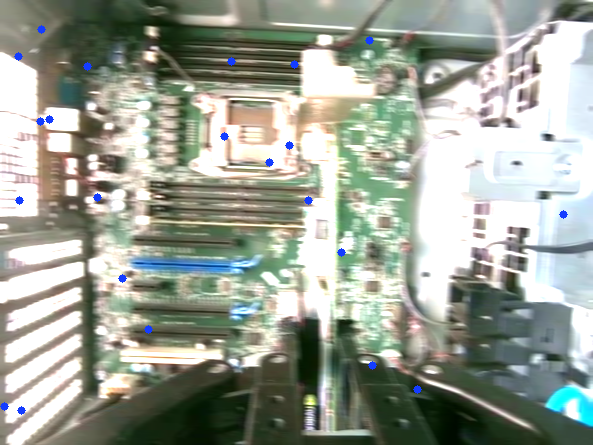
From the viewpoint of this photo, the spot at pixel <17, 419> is 24 cm away.
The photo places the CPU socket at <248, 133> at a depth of 32 cm.
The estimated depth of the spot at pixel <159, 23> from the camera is 31 cm.
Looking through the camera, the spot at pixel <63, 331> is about 29 cm away.
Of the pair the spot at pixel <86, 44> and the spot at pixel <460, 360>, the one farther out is the spot at pixel <86, 44>.
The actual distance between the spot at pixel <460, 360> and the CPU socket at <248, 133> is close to 25 cm.
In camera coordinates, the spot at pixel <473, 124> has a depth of 33 cm.
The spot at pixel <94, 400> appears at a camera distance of 32 cm.
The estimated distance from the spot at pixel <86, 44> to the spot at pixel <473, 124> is 35 cm.
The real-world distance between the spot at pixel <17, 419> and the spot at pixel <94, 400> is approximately 8 cm.
